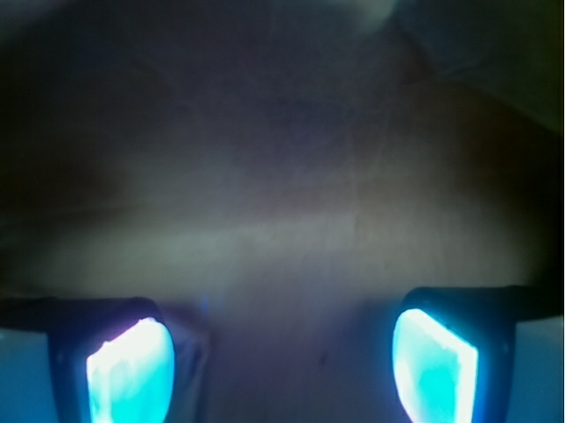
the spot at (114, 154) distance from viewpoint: 10 centimetres
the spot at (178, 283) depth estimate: 9 centimetres
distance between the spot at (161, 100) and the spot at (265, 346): 9 centimetres
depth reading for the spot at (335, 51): 10 centimetres
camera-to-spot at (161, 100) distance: 10 centimetres
